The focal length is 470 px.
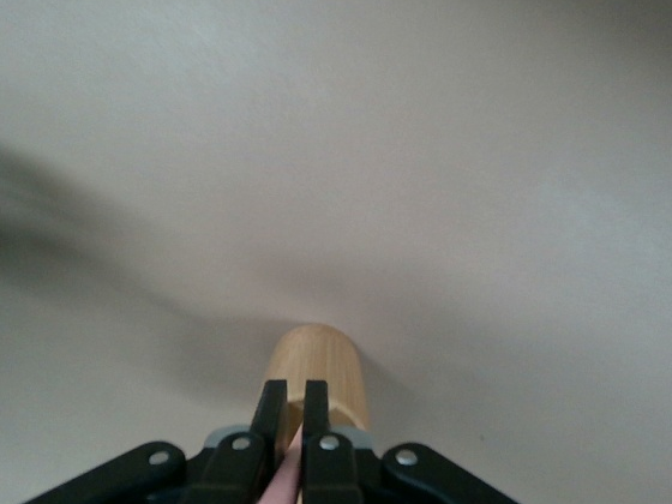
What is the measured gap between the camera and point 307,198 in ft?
1.24

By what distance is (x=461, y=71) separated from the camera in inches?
14.11

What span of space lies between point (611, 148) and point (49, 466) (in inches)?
22.16

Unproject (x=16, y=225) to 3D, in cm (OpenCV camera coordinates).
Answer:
(-26.5, -2.2, 37.7)

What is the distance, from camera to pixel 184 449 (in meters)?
0.42

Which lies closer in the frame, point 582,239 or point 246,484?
point 246,484

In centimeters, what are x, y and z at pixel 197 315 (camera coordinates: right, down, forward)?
(-11.8, 5.4, 39.6)

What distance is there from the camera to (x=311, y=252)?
1.267ft

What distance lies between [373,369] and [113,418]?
23.7 centimetres

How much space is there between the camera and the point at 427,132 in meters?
0.37

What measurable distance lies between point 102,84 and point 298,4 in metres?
0.16

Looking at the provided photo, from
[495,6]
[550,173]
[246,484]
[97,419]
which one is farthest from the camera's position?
[97,419]

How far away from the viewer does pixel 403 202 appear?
37.9 cm

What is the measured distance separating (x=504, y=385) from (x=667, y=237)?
0.609 feet

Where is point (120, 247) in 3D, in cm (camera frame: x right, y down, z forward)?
(-17.9, -0.4, 38.2)

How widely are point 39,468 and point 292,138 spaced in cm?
37.9

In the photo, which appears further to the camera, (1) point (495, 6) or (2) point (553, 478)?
(2) point (553, 478)

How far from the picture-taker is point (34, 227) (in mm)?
377

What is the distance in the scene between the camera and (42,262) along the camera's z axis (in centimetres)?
38.4

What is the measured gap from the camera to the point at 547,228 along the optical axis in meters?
0.39

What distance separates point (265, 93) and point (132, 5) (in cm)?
11.9

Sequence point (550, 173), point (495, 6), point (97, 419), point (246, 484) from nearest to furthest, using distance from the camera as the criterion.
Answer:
point (246, 484), point (495, 6), point (550, 173), point (97, 419)

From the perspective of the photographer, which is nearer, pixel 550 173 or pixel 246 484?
pixel 246 484
